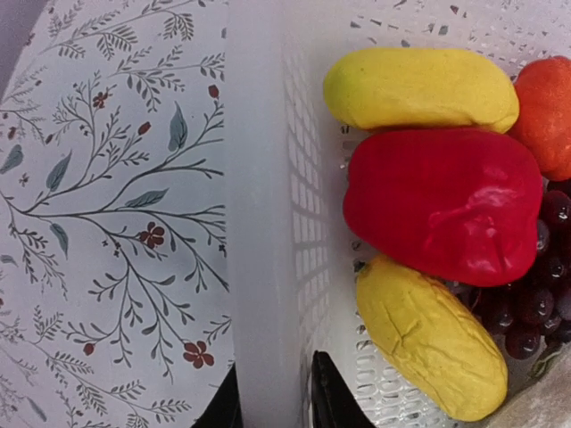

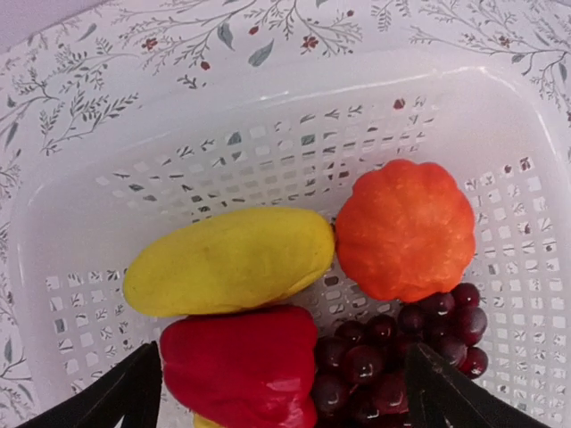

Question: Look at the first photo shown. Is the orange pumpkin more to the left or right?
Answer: right

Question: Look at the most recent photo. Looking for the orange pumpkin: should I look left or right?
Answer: right

